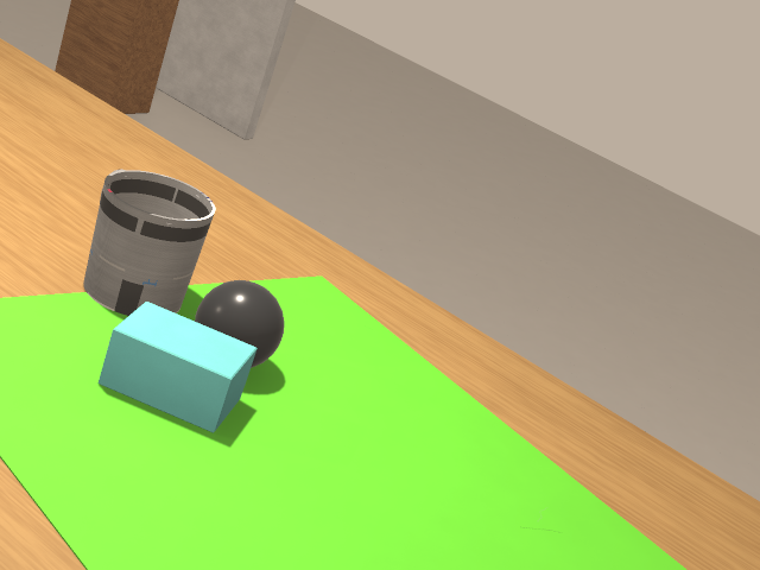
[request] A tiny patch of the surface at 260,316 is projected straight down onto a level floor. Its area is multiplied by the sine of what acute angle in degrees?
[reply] 42 deg
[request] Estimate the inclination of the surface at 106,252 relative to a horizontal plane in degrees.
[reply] 87 deg
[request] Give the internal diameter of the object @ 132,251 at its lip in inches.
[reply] 2.7 inches
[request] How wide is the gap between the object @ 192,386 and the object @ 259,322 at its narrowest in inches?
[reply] 0.4 inches
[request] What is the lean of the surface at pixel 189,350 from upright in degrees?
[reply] 90 deg
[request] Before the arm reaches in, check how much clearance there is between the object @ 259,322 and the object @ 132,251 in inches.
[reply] 1.1 inches
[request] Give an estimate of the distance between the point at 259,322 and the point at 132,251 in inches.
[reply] 3.9 inches
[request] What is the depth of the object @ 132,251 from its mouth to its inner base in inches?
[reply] 2.8 inches
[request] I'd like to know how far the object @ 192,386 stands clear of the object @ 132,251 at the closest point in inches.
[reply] 1.8 inches
